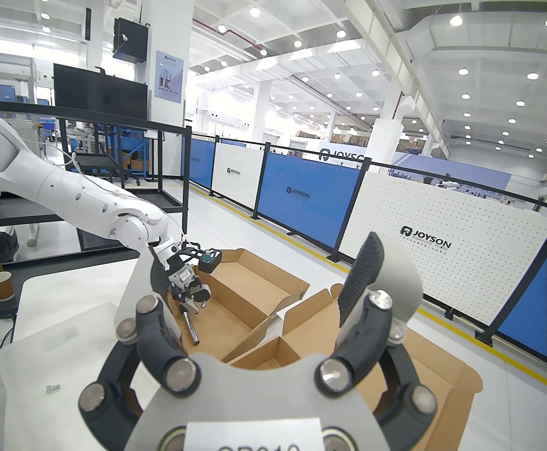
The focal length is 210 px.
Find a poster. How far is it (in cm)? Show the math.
Pixel: (169, 68)
Endpoints: (167, 99), (170, 55)
Apparent size = sqrt((170 - 167)^2 + (99 - 55)^2) = 44 px
Real size: about 54.6 cm
Distance = focal length * real size / apparent size = 210 * 54.6 / 44 = 260.6 cm
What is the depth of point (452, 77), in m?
3.379
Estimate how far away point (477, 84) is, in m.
3.289
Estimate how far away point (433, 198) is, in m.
1.447
